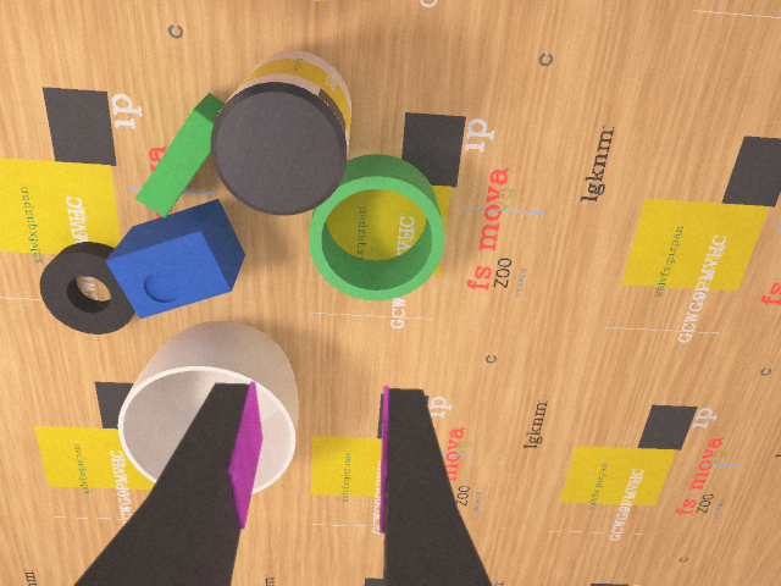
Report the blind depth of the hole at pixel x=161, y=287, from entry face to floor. 4 millimetres
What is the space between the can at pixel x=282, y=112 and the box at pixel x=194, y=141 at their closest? 4 millimetres
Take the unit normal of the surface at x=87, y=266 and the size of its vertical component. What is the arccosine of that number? 0 degrees
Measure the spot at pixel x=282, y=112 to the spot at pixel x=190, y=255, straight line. 140 millimetres
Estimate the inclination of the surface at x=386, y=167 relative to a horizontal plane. 90 degrees
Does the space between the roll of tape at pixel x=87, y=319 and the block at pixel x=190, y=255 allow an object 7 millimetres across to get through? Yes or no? Yes
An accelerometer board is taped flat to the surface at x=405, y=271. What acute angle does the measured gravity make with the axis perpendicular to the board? 90 degrees
